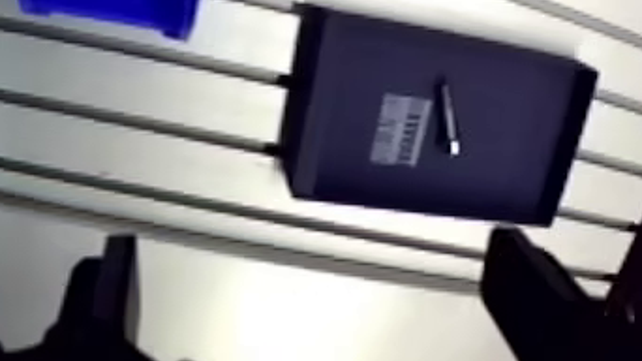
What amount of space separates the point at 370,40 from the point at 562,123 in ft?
0.552

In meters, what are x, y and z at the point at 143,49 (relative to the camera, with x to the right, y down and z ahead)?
(-0.117, -0.087, 0.464)

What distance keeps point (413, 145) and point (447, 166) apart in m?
0.033

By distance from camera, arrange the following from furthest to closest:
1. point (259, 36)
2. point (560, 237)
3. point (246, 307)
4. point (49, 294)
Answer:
point (560, 237) → point (246, 307) → point (49, 294) → point (259, 36)

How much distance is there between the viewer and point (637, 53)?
52.8 cm

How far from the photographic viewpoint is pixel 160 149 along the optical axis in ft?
1.600

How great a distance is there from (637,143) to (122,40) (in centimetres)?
41.3

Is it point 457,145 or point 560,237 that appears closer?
point 457,145

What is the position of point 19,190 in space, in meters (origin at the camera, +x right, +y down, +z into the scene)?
(-0.213, 0.008, 0.482)

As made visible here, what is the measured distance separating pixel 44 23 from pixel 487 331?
427mm

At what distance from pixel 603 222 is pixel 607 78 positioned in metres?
0.131

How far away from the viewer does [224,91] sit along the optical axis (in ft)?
1.574

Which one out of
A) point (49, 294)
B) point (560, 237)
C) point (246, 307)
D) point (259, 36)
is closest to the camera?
point (259, 36)

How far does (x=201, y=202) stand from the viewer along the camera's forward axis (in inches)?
20.25

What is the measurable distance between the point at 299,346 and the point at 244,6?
0.269 metres

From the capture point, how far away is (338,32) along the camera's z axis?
44.8 cm

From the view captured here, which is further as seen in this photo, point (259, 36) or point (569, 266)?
point (569, 266)

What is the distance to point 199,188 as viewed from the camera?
505 millimetres

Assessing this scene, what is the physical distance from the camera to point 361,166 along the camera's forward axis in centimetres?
51.3

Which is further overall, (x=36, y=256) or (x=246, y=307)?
(x=246, y=307)

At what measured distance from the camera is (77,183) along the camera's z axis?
48.9 centimetres

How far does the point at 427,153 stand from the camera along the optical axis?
51.9 centimetres

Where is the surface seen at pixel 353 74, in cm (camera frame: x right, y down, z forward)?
(2.3, -7.1, 48.5)
